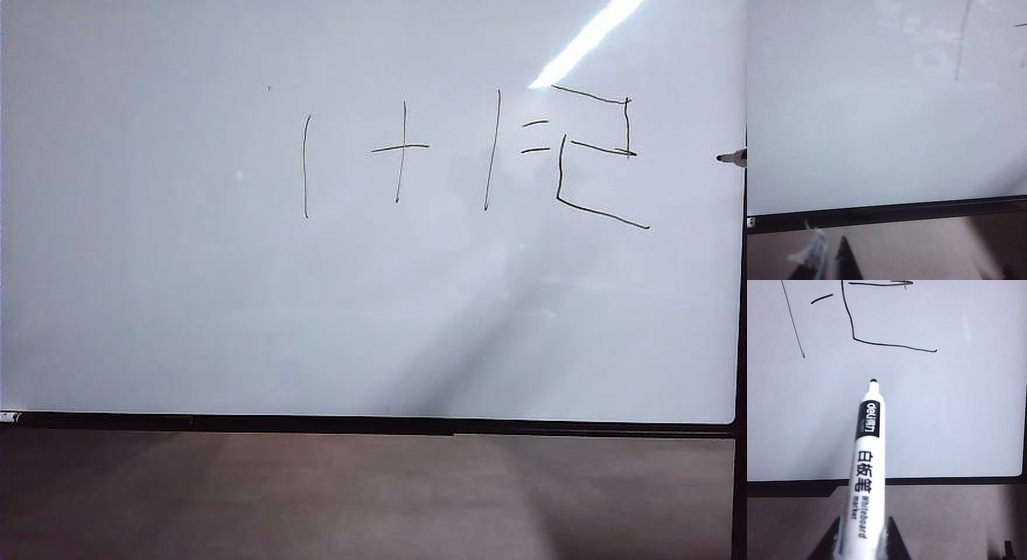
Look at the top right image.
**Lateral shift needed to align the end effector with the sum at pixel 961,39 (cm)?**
Maybe 14.3 cm right.

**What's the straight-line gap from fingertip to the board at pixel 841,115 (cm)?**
Roughly 28.9 cm.

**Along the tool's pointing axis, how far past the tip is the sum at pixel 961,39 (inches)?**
12.2 in.

